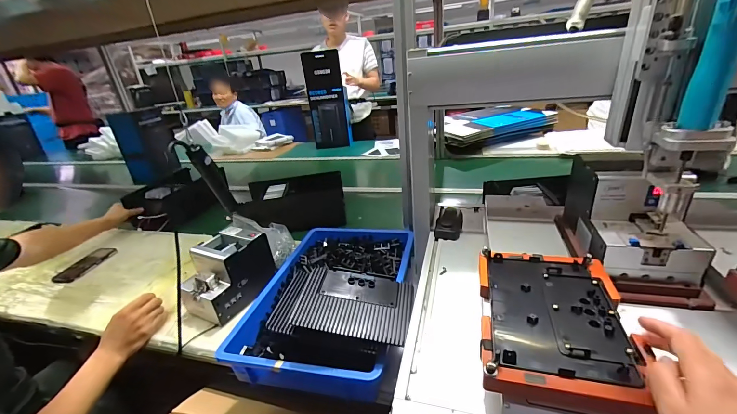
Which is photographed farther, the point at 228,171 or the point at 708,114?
the point at 228,171

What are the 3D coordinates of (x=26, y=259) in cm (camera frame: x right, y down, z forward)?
(-105.7, 16.3, 99.8)

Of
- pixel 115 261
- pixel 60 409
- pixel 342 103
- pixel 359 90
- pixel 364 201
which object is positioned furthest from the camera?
pixel 359 90

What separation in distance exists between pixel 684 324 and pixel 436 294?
31.9 cm

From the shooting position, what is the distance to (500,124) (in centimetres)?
160.9

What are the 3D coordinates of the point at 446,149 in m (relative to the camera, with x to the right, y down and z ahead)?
(0.392, -0.286, 1.615)

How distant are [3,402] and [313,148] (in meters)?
1.697

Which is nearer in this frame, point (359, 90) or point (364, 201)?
point (364, 201)

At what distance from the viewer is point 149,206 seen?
1338 millimetres

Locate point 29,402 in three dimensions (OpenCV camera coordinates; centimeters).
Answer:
(-69.1, 39.9, 65.7)

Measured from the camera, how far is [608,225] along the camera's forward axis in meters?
0.500

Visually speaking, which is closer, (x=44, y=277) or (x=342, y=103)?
(x=44, y=277)

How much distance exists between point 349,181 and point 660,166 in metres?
2.016

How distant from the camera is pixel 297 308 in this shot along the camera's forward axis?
1.814ft

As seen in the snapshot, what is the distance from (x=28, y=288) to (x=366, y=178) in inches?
72.05

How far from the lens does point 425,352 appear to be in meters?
0.428

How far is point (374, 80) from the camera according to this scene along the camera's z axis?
2.174m

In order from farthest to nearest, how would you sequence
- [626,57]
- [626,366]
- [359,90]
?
1. [359,90]
2. [626,57]
3. [626,366]

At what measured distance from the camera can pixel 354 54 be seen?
82.43 inches

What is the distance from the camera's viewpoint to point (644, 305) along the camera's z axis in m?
0.460

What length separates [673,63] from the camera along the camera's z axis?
382 mm

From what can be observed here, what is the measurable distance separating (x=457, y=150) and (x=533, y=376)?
1422 millimetres

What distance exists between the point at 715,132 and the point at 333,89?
1.778 metres
